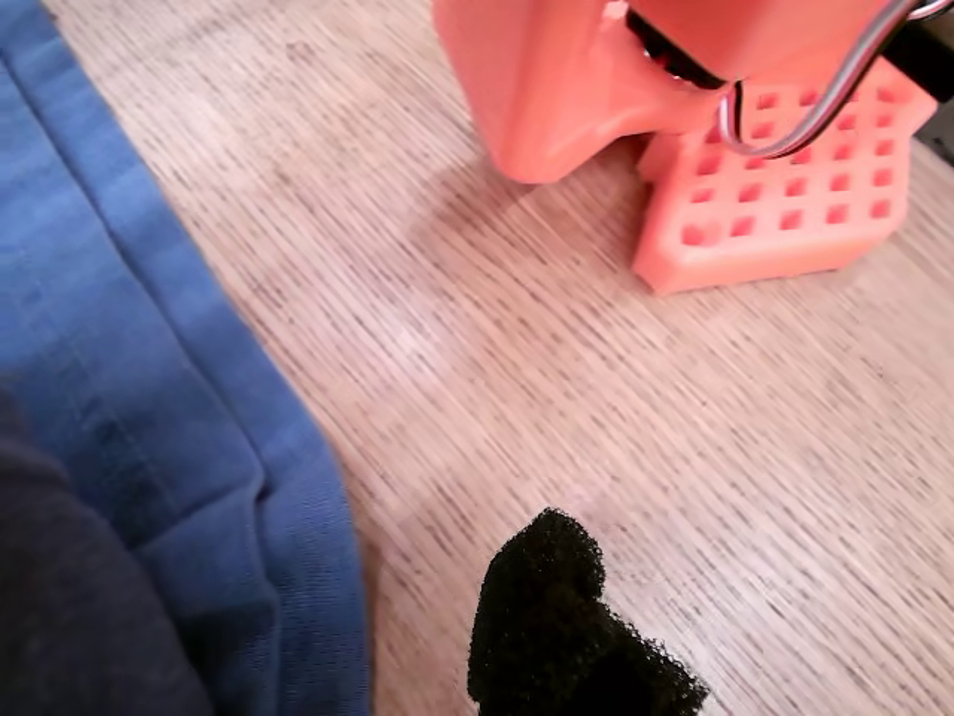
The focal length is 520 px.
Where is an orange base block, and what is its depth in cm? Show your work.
Pixel: (775, 185)
Endpoints: (640, 238), (909, 147)
Apparent size = √((909 − 640)² + (238 − 147)²) = 284 px
True size ≈ 7.5 cm
Distance from the camera = focal length × true size / apparent size = 520 × 7.5 / 284 = 13.7 cm
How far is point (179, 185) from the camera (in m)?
0.149
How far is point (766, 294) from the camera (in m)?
0.144
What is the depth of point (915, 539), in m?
0.122
